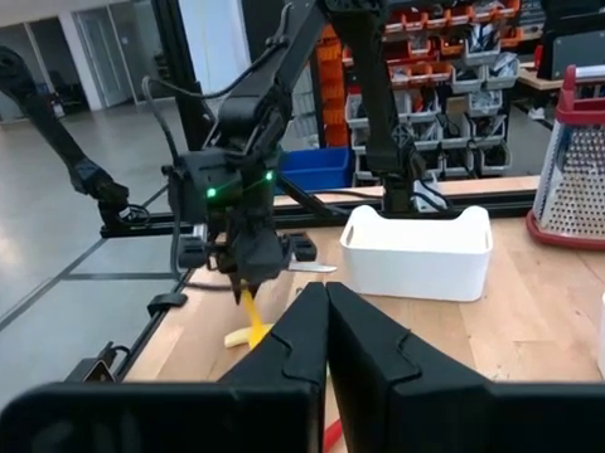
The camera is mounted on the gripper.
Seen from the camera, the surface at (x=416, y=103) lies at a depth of 88.2 in.
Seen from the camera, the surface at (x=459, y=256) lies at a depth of 20.3 in.
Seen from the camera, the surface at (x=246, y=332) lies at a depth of 21.0 in.
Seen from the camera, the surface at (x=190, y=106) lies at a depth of 28.3 in.
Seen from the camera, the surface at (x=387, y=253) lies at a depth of 21.5 in.
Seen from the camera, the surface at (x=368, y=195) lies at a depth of 34.5 in.
